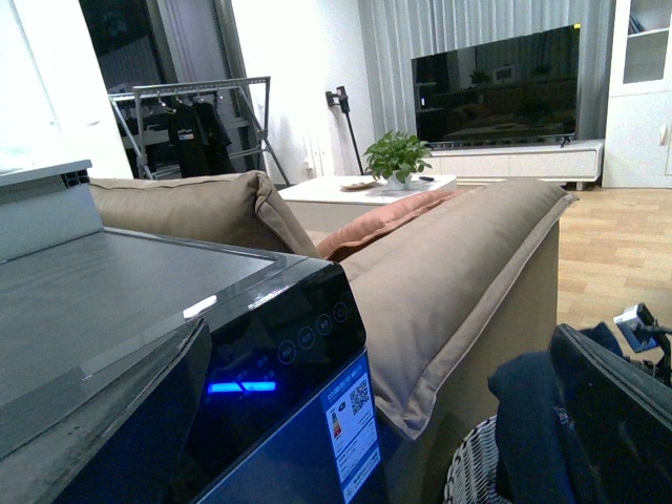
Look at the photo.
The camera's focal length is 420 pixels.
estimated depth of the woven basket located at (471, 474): 29.6 inches.
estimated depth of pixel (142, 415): 2.8 inches.
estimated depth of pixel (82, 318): 14.4 inches.
